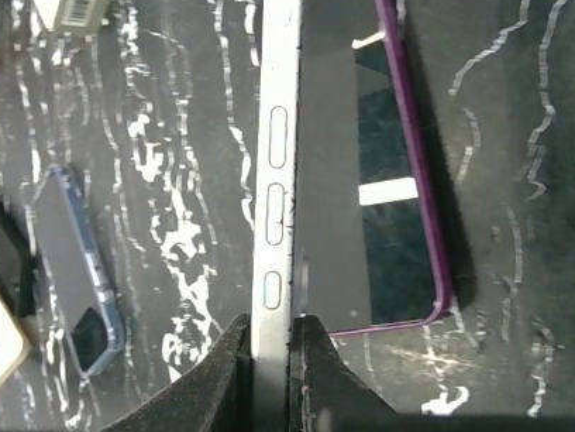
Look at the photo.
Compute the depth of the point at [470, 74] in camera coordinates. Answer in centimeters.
20.1 cm
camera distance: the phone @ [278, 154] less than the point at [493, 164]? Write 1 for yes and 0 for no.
1
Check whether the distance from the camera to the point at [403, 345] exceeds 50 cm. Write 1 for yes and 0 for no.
0
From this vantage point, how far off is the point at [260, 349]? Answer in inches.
4.5 in
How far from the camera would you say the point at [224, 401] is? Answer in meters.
0.090 m
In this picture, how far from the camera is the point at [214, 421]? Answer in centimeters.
8.1 cm
